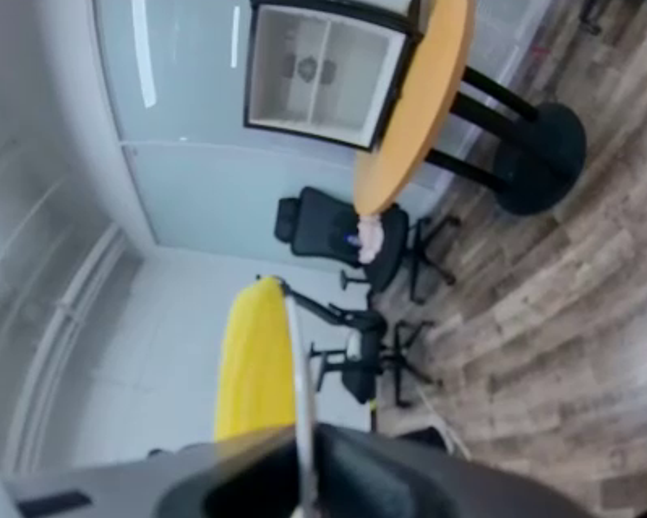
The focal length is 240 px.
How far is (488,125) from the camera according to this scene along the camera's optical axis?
67.8cm

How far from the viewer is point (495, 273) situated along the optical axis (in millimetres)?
1062

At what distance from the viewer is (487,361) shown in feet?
3.133

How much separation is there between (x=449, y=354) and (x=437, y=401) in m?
0.286

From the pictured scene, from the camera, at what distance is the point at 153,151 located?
1545mm

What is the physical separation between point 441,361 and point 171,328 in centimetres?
222.1

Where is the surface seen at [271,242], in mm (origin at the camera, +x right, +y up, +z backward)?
(-461, 152, -2179)

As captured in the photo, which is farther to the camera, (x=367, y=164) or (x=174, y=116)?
(x=174, y=116)

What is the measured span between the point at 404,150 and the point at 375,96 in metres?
0.334

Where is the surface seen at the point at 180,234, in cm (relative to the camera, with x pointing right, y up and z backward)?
(-135.0, 27.2, -214.9)

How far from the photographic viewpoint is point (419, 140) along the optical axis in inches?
21.46

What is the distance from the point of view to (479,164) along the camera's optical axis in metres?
1.325

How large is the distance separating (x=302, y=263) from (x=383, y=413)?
1553mm

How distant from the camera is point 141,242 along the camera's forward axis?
87.38 inches

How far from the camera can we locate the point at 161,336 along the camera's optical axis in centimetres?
189.1

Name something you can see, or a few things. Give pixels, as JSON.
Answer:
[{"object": "corn", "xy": [255, 356]}]

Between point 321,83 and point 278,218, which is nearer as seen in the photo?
point 321,83

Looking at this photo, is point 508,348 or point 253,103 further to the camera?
point 508,348
